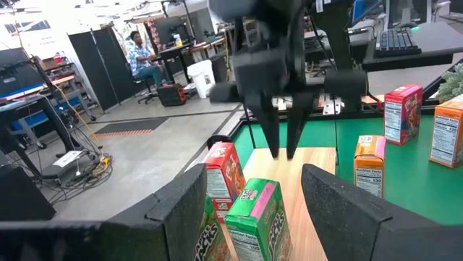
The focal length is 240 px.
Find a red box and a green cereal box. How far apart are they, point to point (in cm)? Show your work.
Red box: pixel (402, 100), depth ≈ 50.1 cm
Green cereal box: pixel (256, 222), depth ≈ 23.2 cm
Gap in the image plane ≈ 37.7 cm
Depth gap = 50.1 - 23.2 = 26.9 cm
Straight-line distance = √(gap in the image plane² + depth gap²) = √(37.7² + 26.9²) = 46.3 cm
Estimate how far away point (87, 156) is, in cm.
321.9
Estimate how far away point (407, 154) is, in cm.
51.5
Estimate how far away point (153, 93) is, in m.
5.547
